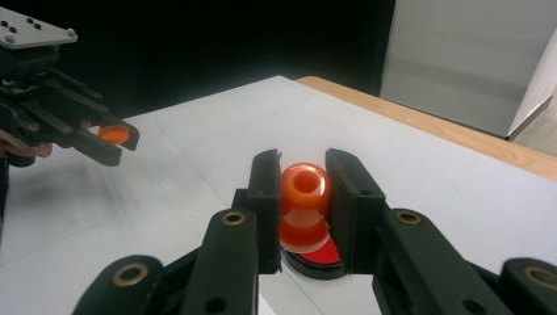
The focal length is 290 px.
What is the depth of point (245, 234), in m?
0.063
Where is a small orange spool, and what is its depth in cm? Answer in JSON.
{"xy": [306, 180], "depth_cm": 9.5}
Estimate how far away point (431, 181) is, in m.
0.321
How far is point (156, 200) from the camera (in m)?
0.317
